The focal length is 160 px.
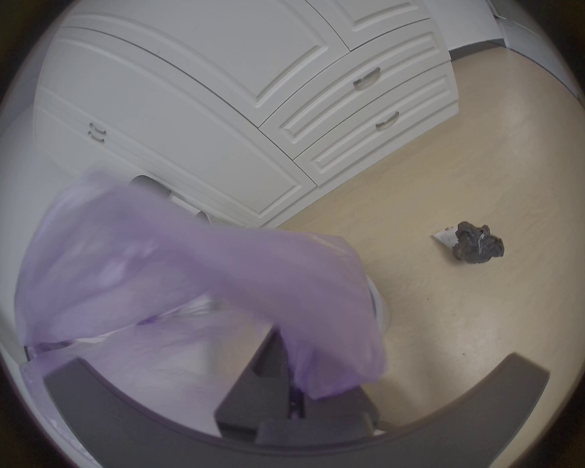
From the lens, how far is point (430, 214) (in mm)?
405

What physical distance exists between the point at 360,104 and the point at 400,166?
0.957ft

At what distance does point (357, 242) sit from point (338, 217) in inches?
6.30

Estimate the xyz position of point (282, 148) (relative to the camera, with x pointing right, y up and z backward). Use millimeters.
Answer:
(-37, 323, -551)

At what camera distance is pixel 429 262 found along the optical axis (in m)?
0.364

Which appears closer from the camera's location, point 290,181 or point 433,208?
point 433,208

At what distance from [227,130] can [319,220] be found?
53.6cm

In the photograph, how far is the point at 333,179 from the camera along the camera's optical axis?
0.699 m

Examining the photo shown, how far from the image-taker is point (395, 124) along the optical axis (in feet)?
1.554

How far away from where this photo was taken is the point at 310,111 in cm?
44.4

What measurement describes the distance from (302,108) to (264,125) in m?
0.140

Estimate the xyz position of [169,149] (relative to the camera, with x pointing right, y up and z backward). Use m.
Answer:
(-0.482, 0.331, -0.474)

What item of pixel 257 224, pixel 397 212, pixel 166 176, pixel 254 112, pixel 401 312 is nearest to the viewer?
pixel 401 312

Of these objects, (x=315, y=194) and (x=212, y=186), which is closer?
(x=212, y=186)

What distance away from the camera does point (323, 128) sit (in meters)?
0.496

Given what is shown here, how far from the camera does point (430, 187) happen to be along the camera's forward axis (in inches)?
16.85

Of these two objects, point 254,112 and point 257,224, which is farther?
point 257,224

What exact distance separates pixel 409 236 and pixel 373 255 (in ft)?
0.443

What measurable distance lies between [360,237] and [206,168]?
0.668 metres

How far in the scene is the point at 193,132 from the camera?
0.448 metres

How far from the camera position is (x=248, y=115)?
17.19 inches

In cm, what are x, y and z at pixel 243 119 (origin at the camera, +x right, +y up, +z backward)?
(-16.5, 38.5, -44.8)

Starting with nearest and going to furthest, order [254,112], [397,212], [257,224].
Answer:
1. [254,112]
2. [397,212]
3. [257,224]
